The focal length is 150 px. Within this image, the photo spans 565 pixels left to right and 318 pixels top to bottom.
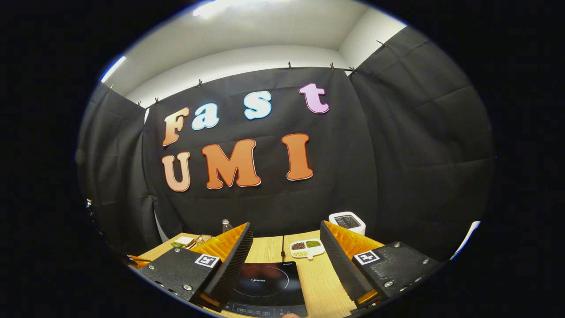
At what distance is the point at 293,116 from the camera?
89.6 cm

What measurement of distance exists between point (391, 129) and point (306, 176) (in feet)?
2.23

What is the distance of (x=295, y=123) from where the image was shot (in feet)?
2.93

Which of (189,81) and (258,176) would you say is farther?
(189,81)

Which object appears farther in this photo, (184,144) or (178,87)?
(178,87)

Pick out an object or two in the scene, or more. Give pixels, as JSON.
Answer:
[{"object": "cooktop", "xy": [264, 282]}]

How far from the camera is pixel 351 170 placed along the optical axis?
0.85 meters

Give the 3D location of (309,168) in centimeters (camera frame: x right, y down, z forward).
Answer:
(16.3, 4.0, 86.3)

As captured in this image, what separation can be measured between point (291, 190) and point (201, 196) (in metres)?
0.61

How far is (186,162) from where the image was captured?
83.4 cm

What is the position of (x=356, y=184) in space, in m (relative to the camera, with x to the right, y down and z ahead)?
(0.487, 0.162, 0.839)

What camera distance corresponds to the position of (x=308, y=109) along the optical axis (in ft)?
2.98

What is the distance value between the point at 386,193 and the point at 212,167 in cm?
117.9

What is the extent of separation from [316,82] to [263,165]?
2.782 feet

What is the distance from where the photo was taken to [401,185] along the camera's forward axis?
0.63 metres

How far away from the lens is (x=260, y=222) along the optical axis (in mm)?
835

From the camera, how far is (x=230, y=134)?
88.0 cm
